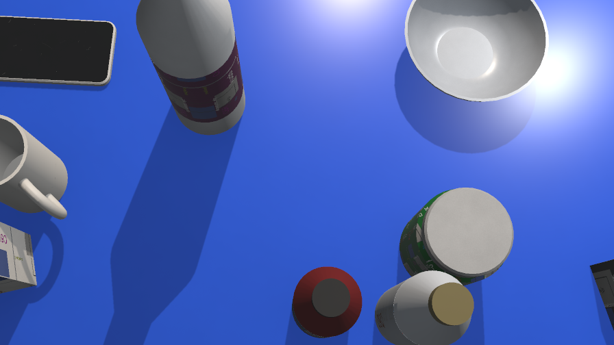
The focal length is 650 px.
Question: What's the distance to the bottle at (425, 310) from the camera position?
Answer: The scene depth at the bottle at (425, 310) is 48.0 cm.

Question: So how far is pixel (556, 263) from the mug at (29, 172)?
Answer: Pixel (556, 263) and the mug at (29, 172) sit about 51.9 cm from each other.

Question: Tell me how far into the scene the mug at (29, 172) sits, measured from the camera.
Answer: The camera sees the mug at (29, 172) at a depth of 57.7 cm.

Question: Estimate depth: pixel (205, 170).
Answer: The camera is separated from pixel (205, 170) by 67.4 cm.

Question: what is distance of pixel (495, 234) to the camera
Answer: By my estimate, pixel (495, 234) is 55.2 cm from the camera.

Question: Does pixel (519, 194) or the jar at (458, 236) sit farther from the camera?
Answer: Out of pixel (519, 194) and the jar at (458, 236), the one further from the camera is pixel (519, 194).

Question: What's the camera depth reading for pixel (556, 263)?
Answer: The camera sees pixel (556, 263) at a depth of 66.1 cm.

